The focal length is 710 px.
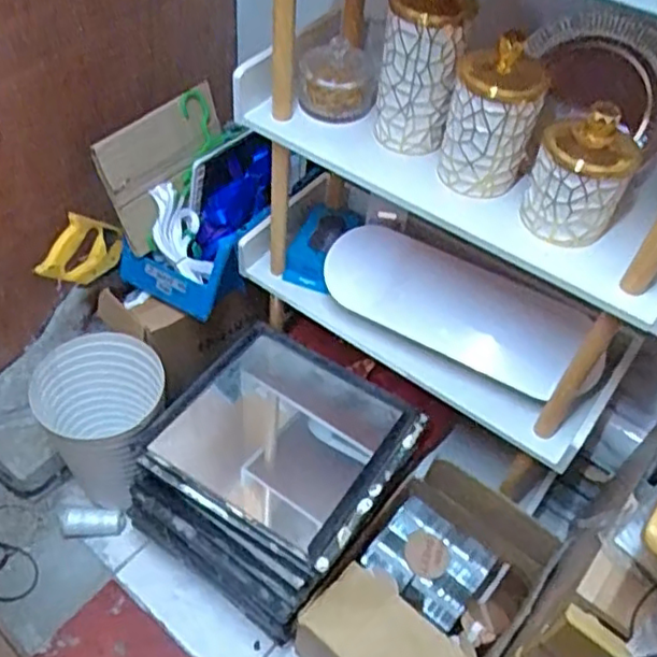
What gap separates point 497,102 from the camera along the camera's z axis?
2.765ft

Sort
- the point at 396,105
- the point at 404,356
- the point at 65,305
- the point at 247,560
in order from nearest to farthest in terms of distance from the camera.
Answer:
the point at 396,105
the point at 247,560
the point at 404,356
the point at 65,305

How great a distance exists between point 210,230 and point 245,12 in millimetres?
770

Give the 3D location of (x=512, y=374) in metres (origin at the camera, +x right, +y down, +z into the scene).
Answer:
(0.322, 0.080, 1.254)

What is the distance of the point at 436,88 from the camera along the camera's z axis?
902 mm

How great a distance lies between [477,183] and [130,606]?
93.6cm

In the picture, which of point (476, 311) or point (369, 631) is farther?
point (476, 311)

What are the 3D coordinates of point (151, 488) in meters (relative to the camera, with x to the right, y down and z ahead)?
(-0.285, 0.257, 1.136)

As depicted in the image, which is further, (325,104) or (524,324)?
(524,324)

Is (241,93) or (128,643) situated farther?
(128,643)

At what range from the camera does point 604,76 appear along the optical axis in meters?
0.978

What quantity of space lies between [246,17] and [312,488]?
119.7cm

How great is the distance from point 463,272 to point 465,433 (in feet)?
1.073

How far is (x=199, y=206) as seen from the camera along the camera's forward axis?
1320 mm

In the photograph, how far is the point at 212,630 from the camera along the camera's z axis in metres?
1.253

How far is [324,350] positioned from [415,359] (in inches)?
7.30

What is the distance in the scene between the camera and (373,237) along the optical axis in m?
1.164

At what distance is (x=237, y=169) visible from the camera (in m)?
1.319

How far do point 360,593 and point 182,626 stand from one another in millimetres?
374

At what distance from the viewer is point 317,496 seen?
63.51 inches

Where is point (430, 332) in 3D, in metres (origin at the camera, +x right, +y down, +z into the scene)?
(0.176, 0.007, 1.227)

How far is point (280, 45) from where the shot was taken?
1.022 meters

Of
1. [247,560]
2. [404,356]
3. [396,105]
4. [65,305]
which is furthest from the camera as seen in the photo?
[65,305]
